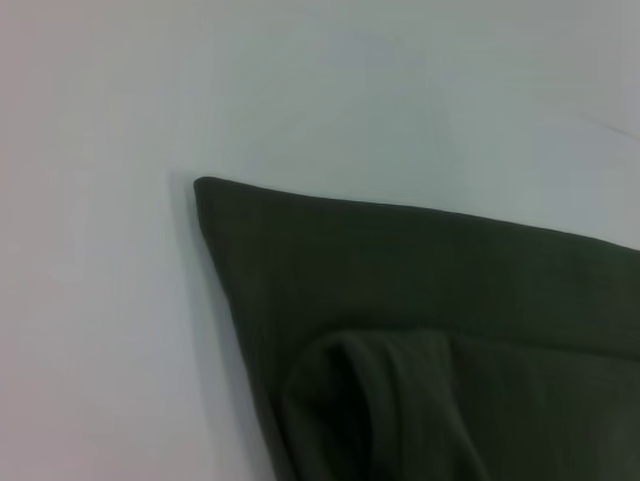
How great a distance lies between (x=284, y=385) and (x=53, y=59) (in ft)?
0.423

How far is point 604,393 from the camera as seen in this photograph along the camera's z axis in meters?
0.283

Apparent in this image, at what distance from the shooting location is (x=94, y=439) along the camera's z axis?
7.30 inches

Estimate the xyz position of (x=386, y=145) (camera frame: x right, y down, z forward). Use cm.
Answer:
(2.7, -3.9, 29.1)

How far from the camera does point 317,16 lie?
307mm

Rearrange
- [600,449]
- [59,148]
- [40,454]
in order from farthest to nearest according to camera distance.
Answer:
[600,449] > [59,148] > [40,454]

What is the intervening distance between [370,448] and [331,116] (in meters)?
0.130

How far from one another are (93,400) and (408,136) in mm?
171

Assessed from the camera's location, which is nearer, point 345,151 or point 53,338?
point 53,338

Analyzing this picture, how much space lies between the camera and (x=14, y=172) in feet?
0.677

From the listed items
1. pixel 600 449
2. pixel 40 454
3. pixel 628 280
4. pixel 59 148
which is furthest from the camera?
pixel 628 280

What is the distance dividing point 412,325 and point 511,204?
0.092 m

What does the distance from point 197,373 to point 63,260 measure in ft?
0.164

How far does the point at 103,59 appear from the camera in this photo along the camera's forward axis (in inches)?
9.47

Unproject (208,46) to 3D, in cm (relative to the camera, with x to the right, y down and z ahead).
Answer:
(-4.2, -7.3, 26.8)

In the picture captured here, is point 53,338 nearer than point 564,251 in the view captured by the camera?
Yes

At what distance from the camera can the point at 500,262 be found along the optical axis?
0.290 m

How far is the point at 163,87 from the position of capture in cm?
24.8

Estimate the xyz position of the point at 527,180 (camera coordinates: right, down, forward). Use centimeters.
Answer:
(9.4, -2.7, 32.8)

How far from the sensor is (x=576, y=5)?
435 millimetres

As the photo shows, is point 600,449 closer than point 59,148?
No

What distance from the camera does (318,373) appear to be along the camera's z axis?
8.70 inches

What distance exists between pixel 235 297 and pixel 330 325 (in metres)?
0.033
